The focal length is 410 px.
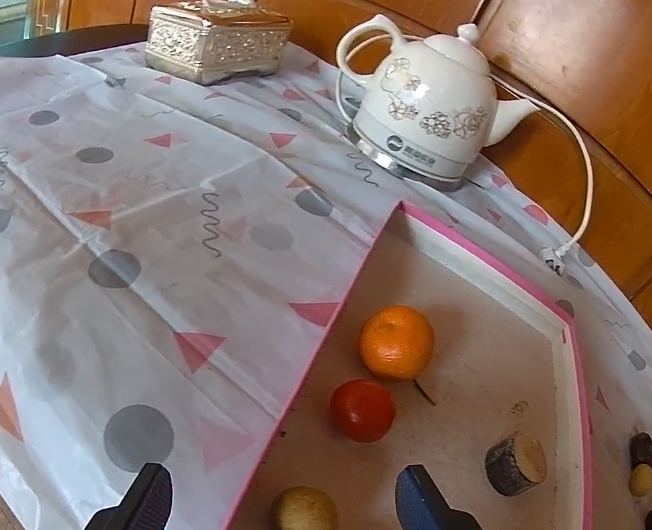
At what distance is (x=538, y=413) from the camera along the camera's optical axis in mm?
253

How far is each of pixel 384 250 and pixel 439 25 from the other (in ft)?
1.340

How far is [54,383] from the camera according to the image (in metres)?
0.152

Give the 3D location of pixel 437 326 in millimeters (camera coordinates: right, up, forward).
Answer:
(77, -39, 272)

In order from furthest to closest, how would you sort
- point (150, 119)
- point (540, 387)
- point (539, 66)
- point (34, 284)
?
1. point (539, 66)
2. point (150, 119)
3. point (540, 387)
4. point (34, 284)

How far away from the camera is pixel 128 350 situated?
0.576 feet

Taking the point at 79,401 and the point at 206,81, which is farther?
the point at 206,81

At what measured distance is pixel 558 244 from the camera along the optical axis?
49.5 cm

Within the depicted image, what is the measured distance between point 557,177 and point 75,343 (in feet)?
1.855

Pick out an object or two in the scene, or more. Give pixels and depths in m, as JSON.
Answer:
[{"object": "pink-rimmed tray", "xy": [577, 363], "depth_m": 0.274}, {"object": "small yellowish fruit", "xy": [304, 518], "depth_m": 0.127}, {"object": "white kettle", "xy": [426, 109], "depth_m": 0.401}, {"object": "tissue box", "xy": [219, 43], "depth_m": 0.446}, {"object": "patterned tablecloth", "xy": [72, 270], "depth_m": 0.197}, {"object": "red fruit", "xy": [363, 410], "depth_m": 0.173}]

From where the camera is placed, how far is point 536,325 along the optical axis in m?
0.327

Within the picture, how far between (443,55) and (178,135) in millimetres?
282

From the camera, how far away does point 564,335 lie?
1.024 ft

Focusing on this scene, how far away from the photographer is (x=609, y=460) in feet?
0.858

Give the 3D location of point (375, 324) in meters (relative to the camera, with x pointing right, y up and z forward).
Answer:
(0.026, -0.030, 0.210)

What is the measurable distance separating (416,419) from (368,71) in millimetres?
542

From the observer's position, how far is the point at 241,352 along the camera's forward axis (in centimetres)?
19.9

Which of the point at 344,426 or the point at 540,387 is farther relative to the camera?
the point at 540,387
